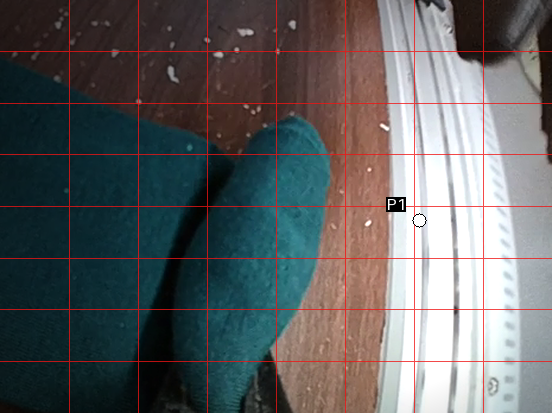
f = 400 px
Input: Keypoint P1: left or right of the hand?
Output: right
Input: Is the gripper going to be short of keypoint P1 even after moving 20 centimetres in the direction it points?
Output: nope
